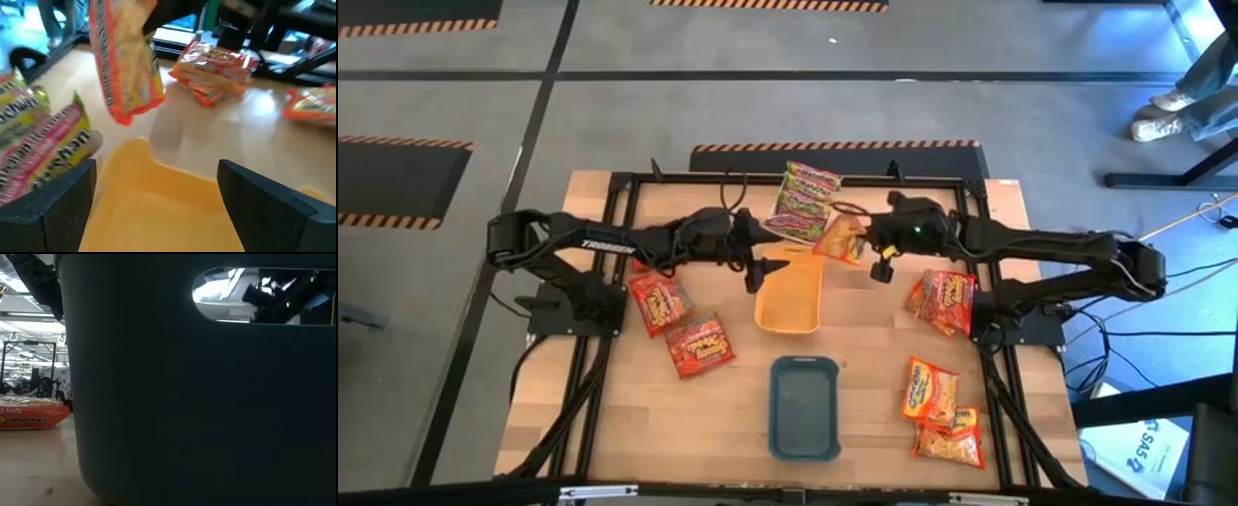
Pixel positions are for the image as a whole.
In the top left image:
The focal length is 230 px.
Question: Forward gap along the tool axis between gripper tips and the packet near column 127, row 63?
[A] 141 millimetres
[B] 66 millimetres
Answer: A

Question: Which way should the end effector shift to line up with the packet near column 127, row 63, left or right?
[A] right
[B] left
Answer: B

